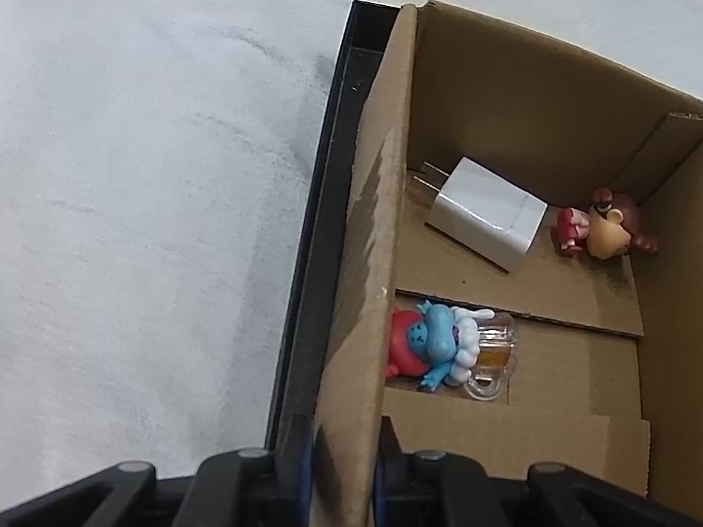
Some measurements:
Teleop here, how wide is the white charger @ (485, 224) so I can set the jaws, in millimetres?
My estimate is 47 mm.
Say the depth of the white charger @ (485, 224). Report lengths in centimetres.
Approximately 23.0 cm.
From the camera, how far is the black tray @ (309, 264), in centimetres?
I'd say 23.5 cm.
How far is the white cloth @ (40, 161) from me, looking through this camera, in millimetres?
Close to 250 mm.
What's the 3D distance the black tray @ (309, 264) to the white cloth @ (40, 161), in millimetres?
Looks like 154 mm.
